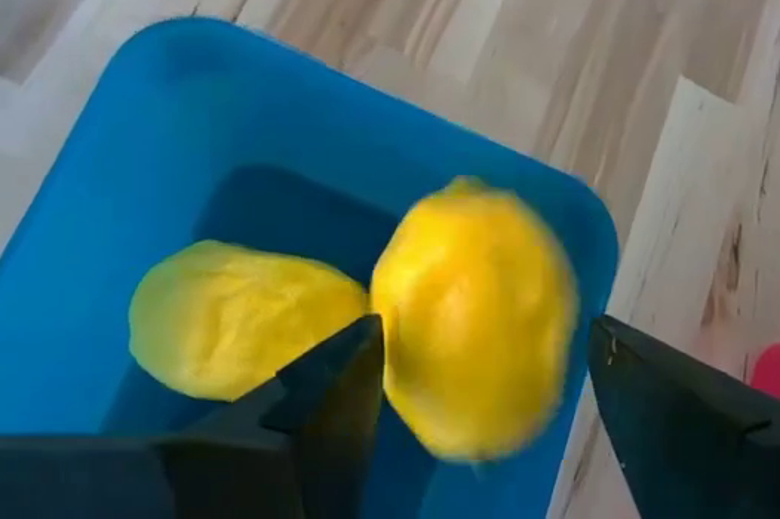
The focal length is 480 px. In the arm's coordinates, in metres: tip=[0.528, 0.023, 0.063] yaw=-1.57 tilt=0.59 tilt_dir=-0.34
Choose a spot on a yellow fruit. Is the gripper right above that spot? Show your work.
Yellow fruit: pixel (475, 334)
Where the gripper would land: (492, 340)
Offset right in the image: about -0.005 m
Offset up in the image: about 0.001 m
Image right, in the arm's axes = (cos(yaw), sin(yaw)) = (cos(-1.57), sin(-1.57)) = (0.001, -1.000)
Image up, in the arm's axes = (-sin(yaw), cos(yaw)) = (1.000, 0.001)
Move = offset right * image right + offset up * image up = -0.005 * (0.001, -1.000) + 0.001 * (1.000, 0.001) = (0.001, 0.005) m
Goal = tip + move = (0.528, 0.023) + (0.001, 0.005) = (0.529, 0.028) m
Length of the move = sqrt(0.001^2 + 0.005^2) = 0.005 m
Lined up (within 0.02 m)? 0.005 < 0.02, so yes
